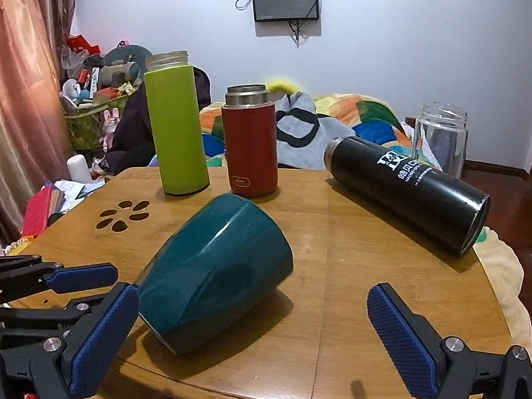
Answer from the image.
<question>Suppose you tipped the photo onto its side so its top edge faced right. Which of the black flask @ x=407, y=193 or the tall green bottle @ x=176, y=124 would sit nearer the right edge?</question>
<answer>the tall green bottle</answer>
<question>From the camera's view, is the claim 'the red flask @ x=250, y=142 is not right of the black flask @ x=407, y=193' mistaken?</question>
<answer>no</answer>
<question>If the camera had to dodge the black flask @ x=407, y=193, which way should it dodge, right or left?</question>
<answer>left</answer>
<question>If this photo were printed on thin paper, held up to a light and viewed from the back, on which side would the tall green bottle @ x=176, y=124 be: right or left?</question>
<answer>right</answer>
